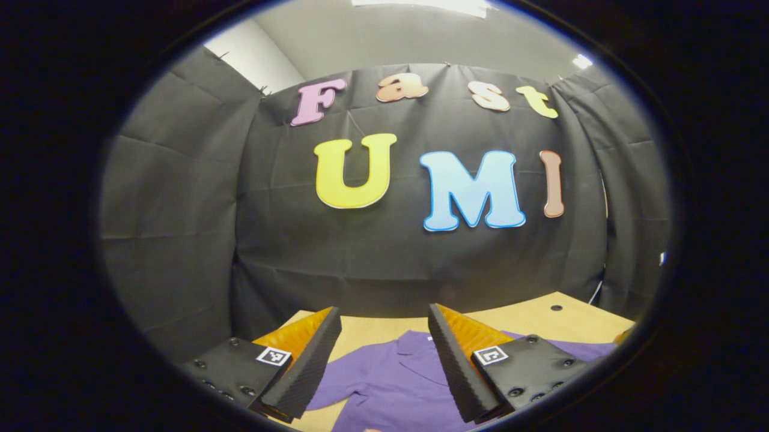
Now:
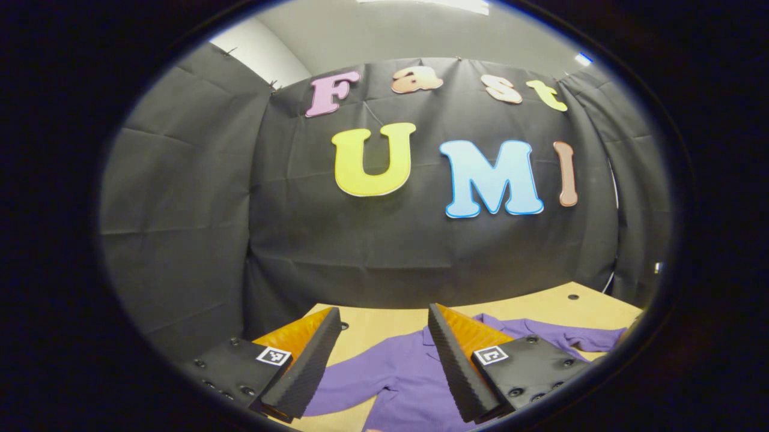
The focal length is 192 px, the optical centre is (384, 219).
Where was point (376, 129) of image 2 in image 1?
[357, 139]
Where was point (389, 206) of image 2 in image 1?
[368, 217]
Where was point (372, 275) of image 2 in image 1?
[351, 285]
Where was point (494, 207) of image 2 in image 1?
[473, 220]
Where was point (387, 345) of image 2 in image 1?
[362, 353]
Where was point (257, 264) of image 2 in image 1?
[243, 271]
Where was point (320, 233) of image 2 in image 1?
[302, 243]
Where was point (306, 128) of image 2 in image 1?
[290, 137]
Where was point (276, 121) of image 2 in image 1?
[263, 129]
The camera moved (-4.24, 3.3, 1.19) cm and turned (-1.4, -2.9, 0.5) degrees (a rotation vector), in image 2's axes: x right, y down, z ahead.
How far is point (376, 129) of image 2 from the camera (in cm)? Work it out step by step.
Match in image 1: (357, 139)
Lens distortion: too large to triangulate
Depth by eye ~ 73.3 cm
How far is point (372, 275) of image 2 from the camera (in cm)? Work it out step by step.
Match in image 1: (351, 285)
Lens distortion: too large to triangulate
Depth by eye ~ 69.2 cm
